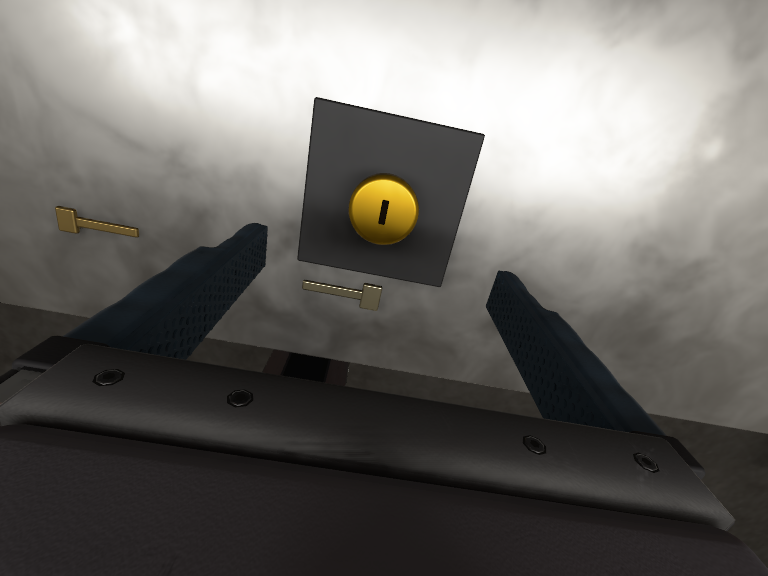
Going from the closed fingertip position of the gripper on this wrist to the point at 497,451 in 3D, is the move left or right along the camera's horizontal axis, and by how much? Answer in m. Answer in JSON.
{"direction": "right", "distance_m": 0.023}

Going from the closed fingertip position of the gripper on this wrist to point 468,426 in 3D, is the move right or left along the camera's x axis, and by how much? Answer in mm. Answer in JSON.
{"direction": "right", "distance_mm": 19}

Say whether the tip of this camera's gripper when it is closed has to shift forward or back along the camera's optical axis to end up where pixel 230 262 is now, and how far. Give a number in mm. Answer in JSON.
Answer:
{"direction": "back", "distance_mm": 56}

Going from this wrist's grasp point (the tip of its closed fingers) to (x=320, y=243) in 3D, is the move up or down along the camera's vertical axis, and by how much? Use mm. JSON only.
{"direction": "up", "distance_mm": 26}

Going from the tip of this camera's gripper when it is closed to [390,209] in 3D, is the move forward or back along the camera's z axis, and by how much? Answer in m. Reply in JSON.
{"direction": "forward", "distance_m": 0.058}

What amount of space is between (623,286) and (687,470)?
307mm

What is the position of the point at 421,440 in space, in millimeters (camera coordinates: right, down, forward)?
(7, 29, 69)

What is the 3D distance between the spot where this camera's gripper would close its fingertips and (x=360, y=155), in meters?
0.119

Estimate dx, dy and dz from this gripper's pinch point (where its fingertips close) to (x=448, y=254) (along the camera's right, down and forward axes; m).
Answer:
(0.057, -0.017, 0.108)

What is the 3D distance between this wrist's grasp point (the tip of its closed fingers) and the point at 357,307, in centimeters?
14.7

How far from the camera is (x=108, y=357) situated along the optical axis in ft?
0.238

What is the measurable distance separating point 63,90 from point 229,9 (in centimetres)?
14.3

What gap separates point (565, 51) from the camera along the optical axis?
261mm

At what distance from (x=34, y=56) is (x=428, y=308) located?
360mm

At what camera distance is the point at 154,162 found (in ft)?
0.974

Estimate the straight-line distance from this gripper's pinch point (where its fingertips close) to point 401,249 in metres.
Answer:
0.110

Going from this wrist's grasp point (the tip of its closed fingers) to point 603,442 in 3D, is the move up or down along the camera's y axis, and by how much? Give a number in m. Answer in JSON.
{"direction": "down", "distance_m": 0.044}

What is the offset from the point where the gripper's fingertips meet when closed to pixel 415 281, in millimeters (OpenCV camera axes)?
(29, 6, 119)

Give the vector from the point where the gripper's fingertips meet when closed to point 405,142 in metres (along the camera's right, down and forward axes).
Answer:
(0.018, -0.099, 0.071)

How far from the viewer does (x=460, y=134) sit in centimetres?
27.6
